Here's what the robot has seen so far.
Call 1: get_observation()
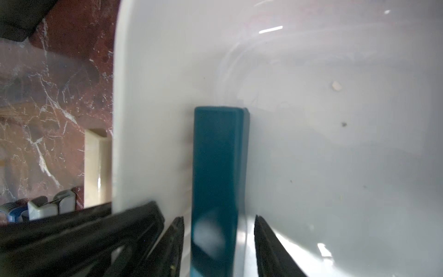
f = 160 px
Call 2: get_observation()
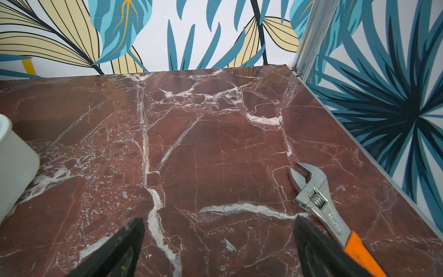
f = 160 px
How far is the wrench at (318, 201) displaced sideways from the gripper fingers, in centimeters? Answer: right by 11.5
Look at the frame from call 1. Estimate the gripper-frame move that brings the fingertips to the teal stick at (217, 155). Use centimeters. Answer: left by 0.1 / up by 4.5 / forward by 0.3
